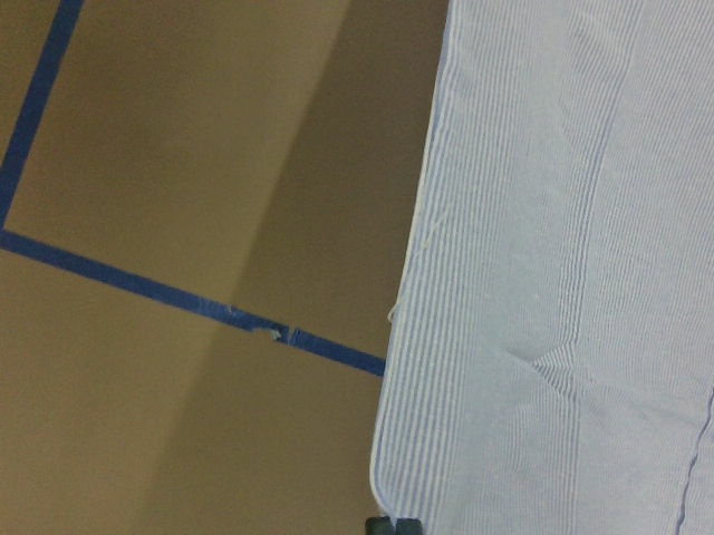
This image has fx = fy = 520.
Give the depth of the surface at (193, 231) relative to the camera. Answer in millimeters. 269 millimeters
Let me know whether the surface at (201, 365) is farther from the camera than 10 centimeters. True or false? True
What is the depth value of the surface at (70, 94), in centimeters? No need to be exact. 25 centimeters
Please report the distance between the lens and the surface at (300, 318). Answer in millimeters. 282 millimeters
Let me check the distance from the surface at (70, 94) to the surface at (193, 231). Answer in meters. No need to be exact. 0.09 meters
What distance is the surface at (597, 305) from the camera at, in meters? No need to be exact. 0.28 meters
